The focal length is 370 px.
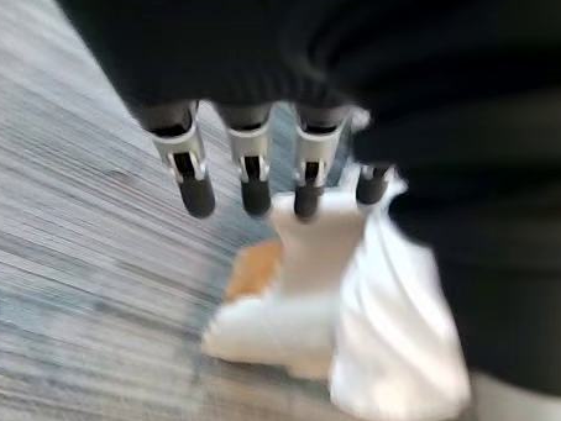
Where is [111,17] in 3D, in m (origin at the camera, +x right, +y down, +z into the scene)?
(-0.030, -0.034, 0.069)

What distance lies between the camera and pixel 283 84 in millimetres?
82

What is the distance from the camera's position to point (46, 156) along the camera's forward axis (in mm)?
527

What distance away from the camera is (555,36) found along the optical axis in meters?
0.05

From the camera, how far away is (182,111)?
112 mm

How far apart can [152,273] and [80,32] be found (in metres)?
0.55

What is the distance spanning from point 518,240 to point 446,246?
0.01 meters

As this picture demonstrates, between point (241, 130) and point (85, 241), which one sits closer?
point (241, 130)

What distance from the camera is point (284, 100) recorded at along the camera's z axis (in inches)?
3.52

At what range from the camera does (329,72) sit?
69mm

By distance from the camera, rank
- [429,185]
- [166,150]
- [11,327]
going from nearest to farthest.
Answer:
[429,185], [166,150], [11,327]

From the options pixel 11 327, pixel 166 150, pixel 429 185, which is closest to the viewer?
pixel 429 185

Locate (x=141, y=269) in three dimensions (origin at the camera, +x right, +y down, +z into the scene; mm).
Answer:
(-217, 93, 571)

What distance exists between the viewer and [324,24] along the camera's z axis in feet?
0.20

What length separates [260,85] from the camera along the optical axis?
0.08 meters

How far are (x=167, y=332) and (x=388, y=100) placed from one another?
23.12 inches

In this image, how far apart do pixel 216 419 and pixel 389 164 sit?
63.8cm

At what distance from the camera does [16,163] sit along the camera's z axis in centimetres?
50.6

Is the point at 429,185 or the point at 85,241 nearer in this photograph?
the point at 429,185

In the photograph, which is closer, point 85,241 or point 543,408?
point 543,408

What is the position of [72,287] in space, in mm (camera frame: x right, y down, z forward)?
(-297, 110, 519)

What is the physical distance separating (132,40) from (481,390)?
0.333ft

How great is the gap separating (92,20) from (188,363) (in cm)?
59.4
